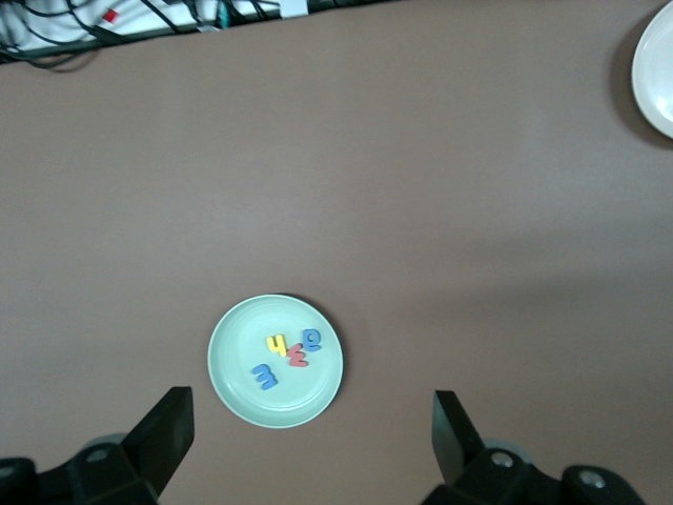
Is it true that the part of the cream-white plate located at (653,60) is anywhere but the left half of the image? yes
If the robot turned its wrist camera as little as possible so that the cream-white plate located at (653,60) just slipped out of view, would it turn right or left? left
